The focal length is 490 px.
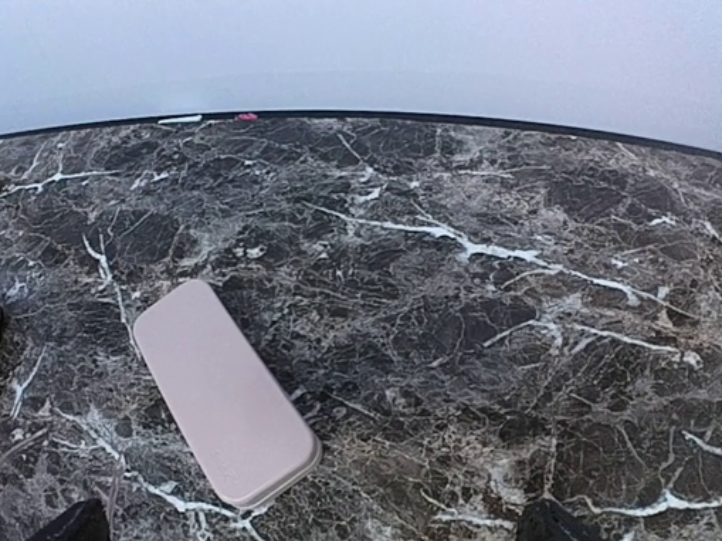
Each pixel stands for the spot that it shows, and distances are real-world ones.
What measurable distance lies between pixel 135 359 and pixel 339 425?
170 mm

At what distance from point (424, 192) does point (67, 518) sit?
1.201 ft

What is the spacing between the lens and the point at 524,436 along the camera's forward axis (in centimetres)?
28.4

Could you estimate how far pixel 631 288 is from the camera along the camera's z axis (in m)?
0.33

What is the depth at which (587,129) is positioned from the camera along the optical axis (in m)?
0.43

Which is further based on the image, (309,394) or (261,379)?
(309,394)

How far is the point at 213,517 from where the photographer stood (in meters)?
0.27

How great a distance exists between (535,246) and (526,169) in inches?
3.29

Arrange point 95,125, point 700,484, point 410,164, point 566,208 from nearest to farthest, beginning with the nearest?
1. point 700,484
2. point 566,208
3. point 410,164
4. point 95,125

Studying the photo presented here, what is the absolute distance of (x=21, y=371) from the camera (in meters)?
0.35

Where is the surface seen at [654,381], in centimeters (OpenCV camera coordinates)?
(20.4, 7.3, 29.0)

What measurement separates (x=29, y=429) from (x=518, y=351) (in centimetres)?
38.4

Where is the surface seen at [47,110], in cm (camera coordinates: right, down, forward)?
(-43.6, -23.3, 56.2)

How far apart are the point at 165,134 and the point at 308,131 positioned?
0.560 feet

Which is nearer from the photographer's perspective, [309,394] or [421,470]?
[421,470]

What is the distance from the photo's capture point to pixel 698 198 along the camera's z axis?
14.61 inches

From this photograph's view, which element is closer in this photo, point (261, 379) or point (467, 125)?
point (261, 379)

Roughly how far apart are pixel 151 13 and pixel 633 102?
0.49 metres

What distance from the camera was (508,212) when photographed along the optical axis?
1.255 feet

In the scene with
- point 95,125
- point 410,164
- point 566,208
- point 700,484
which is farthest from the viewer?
point 95,125

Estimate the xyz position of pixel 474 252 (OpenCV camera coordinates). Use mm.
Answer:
(87, -14, 365)

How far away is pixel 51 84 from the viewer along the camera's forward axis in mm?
520

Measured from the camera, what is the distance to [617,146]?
414 mm
